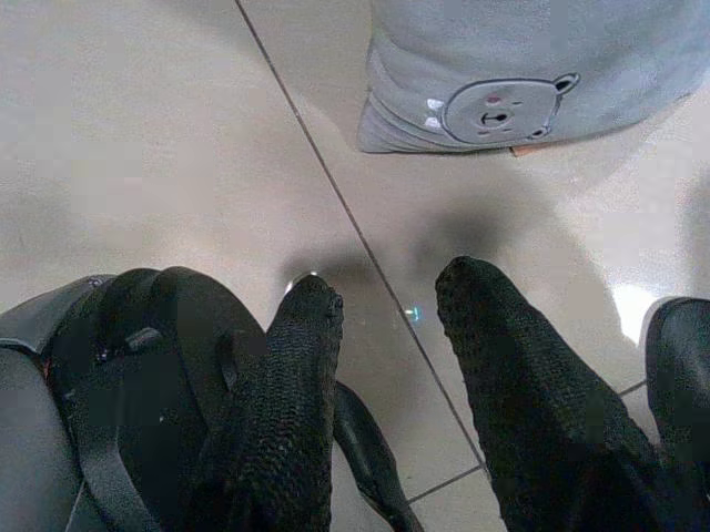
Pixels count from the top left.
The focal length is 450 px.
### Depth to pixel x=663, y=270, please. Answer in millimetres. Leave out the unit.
390

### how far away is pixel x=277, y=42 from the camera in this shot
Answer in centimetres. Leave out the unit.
40

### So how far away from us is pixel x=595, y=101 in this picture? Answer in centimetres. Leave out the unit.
29

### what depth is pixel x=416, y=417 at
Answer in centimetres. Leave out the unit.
41

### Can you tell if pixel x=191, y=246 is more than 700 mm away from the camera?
No.

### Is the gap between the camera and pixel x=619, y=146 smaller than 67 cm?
Yes.

